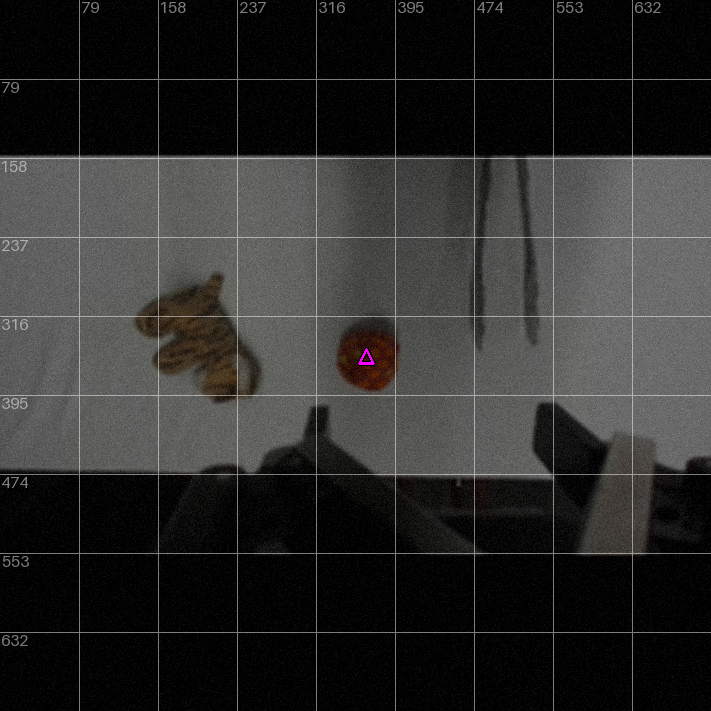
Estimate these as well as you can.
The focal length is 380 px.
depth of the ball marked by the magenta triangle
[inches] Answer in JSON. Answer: {"estimate_in": 15.3}
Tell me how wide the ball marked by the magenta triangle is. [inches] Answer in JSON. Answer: {"estimate_in": 2.4}
